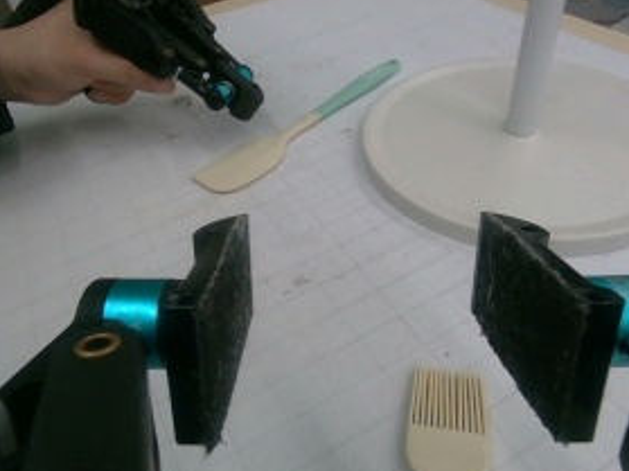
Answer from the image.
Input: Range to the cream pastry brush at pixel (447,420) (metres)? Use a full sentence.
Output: The range from the camera to the cream pastry brush at pixel (447,420) is 0.194 metres.
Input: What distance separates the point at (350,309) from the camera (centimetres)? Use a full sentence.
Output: The point at (350,309) lies at roughly 24.6 centimetres from the camera.
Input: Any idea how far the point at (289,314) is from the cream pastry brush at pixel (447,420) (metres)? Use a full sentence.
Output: The vector from the point at (289,314) to the cream pastry brush at pixel (447,420) has a length of 0.091 metres.
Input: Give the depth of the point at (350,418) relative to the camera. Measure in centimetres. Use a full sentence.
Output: The distance between the lens and the point at (350,418) is 20.6 centimetres.
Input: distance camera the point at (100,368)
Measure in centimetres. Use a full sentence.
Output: From the lens, the point at (100,368) is about 6.0 centimetres away.
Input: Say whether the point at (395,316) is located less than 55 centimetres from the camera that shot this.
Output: yes
